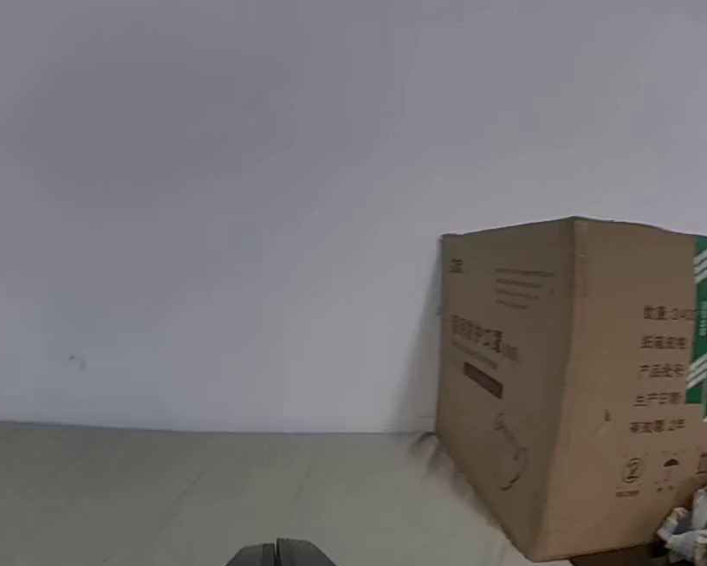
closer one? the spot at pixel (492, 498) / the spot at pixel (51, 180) The spot at pixel (492, 498)
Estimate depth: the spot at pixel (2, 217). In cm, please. About 107.1 centimetres
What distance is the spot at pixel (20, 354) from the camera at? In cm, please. About 109.2 centimetres
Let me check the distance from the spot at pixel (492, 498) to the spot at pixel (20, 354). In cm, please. About 118.9 centimetres
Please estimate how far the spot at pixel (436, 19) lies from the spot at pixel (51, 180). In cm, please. About 107.4 centimetres
